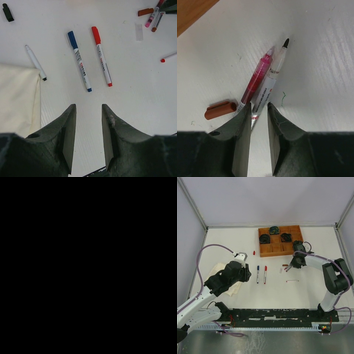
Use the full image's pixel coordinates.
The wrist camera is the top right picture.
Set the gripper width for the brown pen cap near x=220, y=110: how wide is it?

0.015 m

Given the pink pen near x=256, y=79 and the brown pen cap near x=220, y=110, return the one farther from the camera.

the brown pen cap

